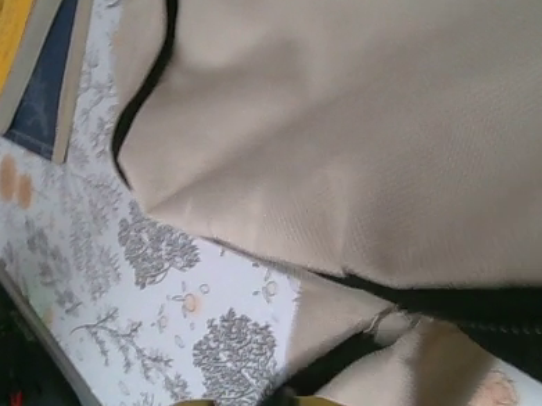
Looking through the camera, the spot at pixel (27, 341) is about 15.4 inches away.
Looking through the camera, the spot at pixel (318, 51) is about 8.2 inches away.
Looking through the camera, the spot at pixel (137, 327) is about 12.0 inches away.
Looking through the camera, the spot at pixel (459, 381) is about 6.7 inches away.
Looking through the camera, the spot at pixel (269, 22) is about 9.2 inches away.
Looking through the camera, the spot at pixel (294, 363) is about 8.8 inches away.
